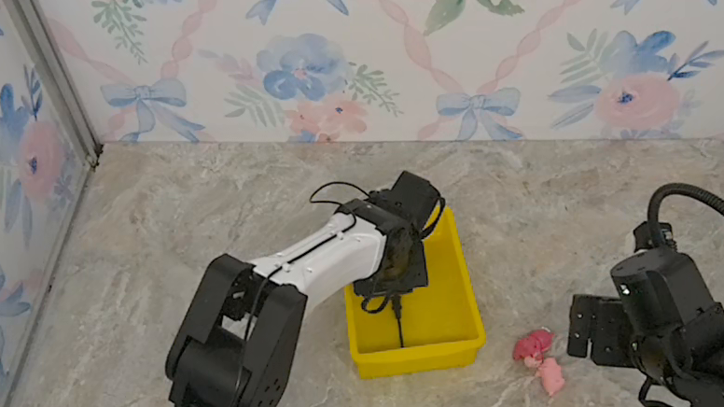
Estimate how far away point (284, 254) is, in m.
0.650
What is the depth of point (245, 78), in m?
1.151
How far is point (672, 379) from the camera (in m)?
0.590
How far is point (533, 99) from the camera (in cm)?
119.4
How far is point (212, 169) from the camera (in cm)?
119.5
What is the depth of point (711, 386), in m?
0.526
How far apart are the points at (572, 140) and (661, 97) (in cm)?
16.2
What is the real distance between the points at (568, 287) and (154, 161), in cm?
72.4
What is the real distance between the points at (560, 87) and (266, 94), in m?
0.494
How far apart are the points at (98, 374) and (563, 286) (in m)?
0.679
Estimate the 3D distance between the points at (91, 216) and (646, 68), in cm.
93.5
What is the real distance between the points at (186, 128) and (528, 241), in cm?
62.5
